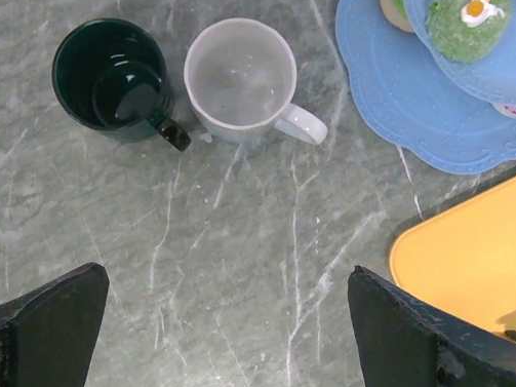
[request] If the robot picked up the dark green mug seen at (x=112, y=89), which horizontal direction would it need to carry it to reach the green cupcake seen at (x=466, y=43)?
A: right
B: left
[reply] A: right
[request] To place the white mug seen at (x=239, y=66) at the green cupcake, which direction across the image would it travel, left or right?
A: left
B: right
[reply] B: right
[request] Would the fingertips undershoot the level of the dark green mug seen at (x=112, y=89) were the gripper moved 13 cm forward along its axis?
A: Yes
B: No
[reply] A: Yes
